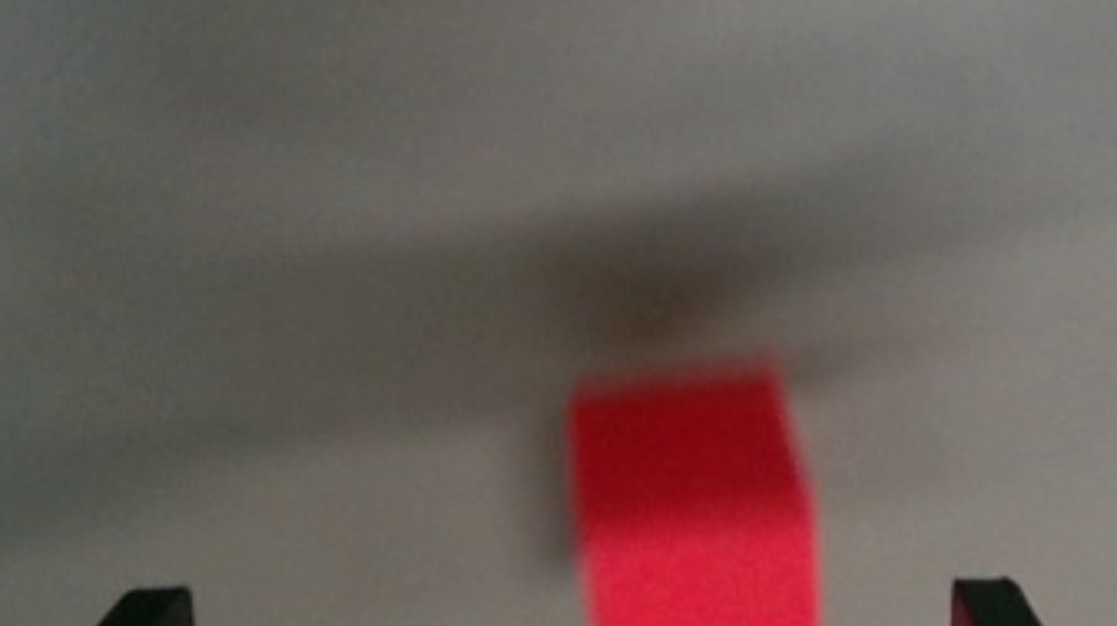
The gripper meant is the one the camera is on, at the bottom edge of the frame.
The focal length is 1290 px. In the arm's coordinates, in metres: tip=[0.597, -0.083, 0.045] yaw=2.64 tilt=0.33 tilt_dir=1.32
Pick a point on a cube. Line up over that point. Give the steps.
Cube: pixel (691, 538)
Where the gripper would land: (575, 567)
Gap right in the picture ≈ 0.015 m
Gap up in the picture ≈ 0.005 m
Picture right, in the arm's axes = (cos(yaw), sin(yaw)) = (cos(2.64), sin(2.64)) = (-0.877, 0.481)
Picture up, in the arm's axes = (-sin(yaw), cos(yaw)) = (-0.481, -0.877)
Move = gap right · picture right + gap up · picture up = 0.015 · (-0.877, 0.481) + 0.005 · (-0.481, -0.877) = (-0.016, 0.003) m
Target = tip + move = (0.597, -0.083) + (-0.016, 0.003) = (0.581, -0.080) m
Length of the move = √((-0.016)² + 0.003²) = 0.016 m
Lined up before moving (within 0.02 m)? 0.016 < 0.02, so yes
